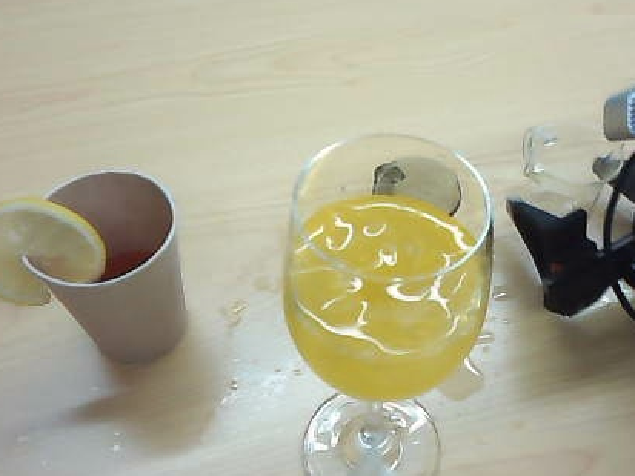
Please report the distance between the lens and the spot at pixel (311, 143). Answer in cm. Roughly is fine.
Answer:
53 centimeters.
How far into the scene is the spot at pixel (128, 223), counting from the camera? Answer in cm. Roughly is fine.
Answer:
40 centimeters.
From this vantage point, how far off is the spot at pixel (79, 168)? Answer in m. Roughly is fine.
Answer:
0.52 meters.
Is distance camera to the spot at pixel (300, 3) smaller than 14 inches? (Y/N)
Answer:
N.
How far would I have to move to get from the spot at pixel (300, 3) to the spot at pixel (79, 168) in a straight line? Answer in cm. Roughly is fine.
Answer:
26 centimeters.
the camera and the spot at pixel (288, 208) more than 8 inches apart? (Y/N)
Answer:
Y.
